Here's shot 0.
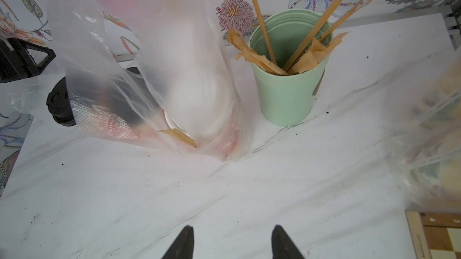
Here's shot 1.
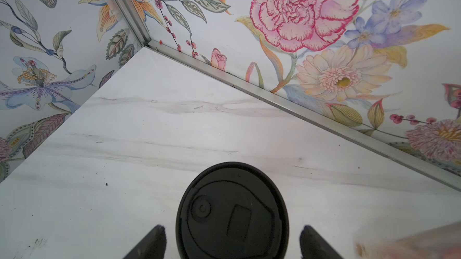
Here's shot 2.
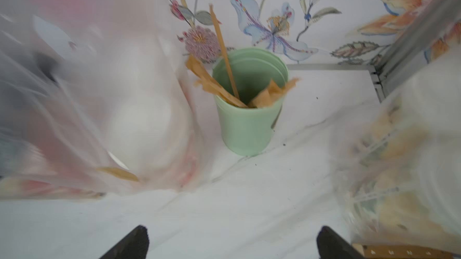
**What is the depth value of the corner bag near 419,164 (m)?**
~0.195 m

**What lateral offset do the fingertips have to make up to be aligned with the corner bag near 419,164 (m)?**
0.210 m to the right

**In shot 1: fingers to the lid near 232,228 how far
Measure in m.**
~0.030 m

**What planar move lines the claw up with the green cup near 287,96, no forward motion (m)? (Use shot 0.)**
0.078 m to the right, 0.026 m up

